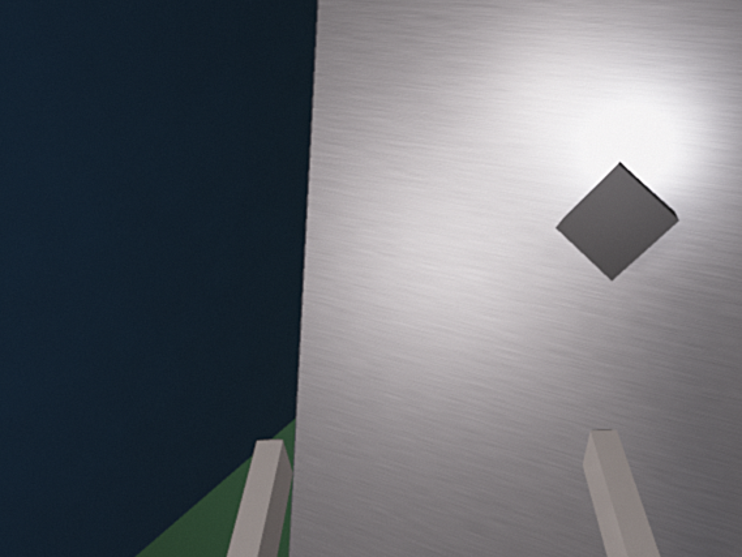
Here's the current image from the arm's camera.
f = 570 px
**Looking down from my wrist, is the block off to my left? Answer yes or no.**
no

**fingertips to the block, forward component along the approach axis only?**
13.9 centimeters

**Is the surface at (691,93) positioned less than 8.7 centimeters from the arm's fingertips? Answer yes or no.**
no

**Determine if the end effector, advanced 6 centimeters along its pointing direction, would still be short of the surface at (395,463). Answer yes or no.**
yes

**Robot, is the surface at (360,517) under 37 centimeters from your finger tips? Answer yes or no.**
yes

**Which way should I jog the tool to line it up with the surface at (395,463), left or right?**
left

